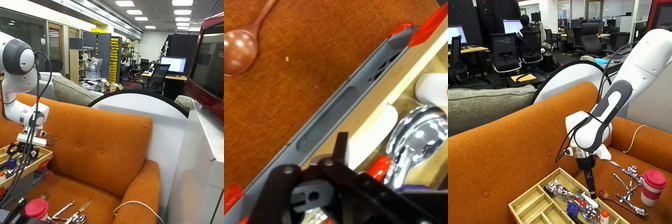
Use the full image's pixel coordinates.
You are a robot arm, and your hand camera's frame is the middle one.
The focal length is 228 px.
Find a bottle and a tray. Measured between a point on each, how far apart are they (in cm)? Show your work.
Bottle: at (433, 89), depth ≈ 22.3 cm
Tray: at (393, 81), depth ≈ 21.0 cm
Offset in the image plane ≈ 4.1 cm
Depth offset = 22.3 − 21.0 = 1.3 cm
Distance = √(offset in the image plane² + depth offset²) = √(4.1² + 1.3²) = 4.3 cm
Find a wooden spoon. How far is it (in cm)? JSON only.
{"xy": [236, 50], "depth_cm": 27.3}
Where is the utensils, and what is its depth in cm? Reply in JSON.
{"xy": [421, 137], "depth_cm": 23.0}
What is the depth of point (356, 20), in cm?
33.3
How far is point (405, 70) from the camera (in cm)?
20.7
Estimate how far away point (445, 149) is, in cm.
27.1
